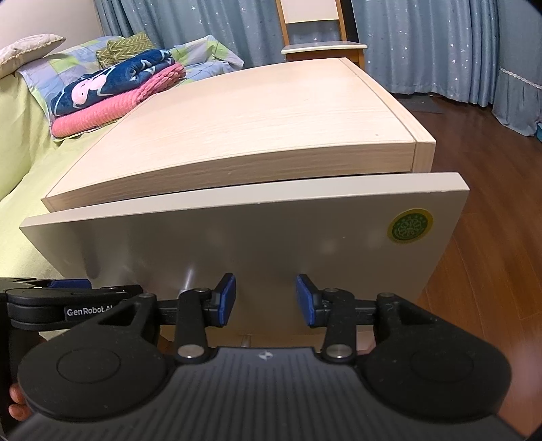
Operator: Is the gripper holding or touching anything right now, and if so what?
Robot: It isn't clearly holding anything; its fingers are in front of a grey panel with nothing visible between them.
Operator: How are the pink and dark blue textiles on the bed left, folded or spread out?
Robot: They are folded and stacked on top of each other.
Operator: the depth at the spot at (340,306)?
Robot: 3.2 in
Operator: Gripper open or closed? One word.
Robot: Open
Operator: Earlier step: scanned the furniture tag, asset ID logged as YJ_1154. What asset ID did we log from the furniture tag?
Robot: The logged asset ID was YJ_1154.
